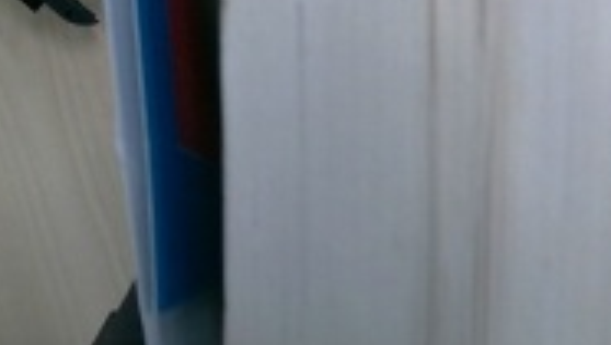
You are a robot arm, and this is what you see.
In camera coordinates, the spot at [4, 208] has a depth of 0.29 meters.
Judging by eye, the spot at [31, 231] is 0.29 meters from the camera.
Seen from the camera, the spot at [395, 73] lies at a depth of 0.06 meters.
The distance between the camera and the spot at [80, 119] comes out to 0.29 meters.
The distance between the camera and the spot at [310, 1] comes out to 0.06 meters.
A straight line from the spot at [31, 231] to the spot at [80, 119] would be 0.05 meters long.
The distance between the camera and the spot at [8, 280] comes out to 0.29 meters.
